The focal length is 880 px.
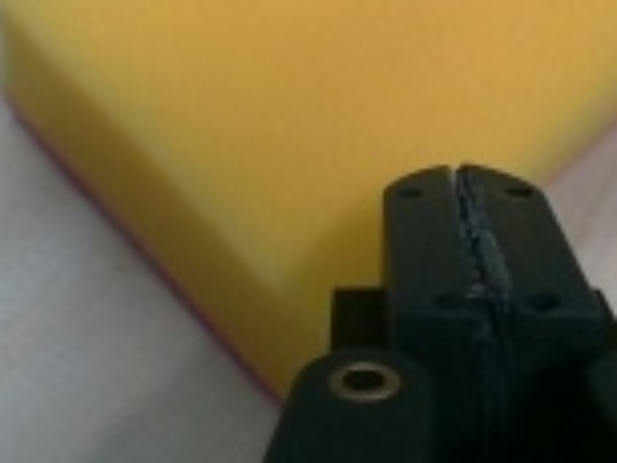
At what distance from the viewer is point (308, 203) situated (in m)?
0.098

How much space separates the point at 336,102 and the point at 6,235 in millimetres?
60

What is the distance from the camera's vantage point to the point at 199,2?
0.365ft

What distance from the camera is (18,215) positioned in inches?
5.46

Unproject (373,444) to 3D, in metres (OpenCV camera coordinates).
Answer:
(0.005, 0.016, 0.065)

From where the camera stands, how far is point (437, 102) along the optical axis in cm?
11.1

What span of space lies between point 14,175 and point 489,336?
0.299 feet

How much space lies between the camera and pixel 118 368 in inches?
5.13

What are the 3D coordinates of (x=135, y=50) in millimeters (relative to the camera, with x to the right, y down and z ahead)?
(-20, -21, 104)

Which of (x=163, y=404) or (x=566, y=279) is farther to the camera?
(x=163, y=404)

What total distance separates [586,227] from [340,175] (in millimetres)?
65

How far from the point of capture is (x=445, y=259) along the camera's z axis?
85 mm

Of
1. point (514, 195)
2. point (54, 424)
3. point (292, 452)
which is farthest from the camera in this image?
point (54, 424)

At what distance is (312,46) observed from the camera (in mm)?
111

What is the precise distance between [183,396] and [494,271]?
62mm

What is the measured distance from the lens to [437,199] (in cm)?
9.6

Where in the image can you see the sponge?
[385,42]

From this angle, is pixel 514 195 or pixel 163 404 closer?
pixel 514 195
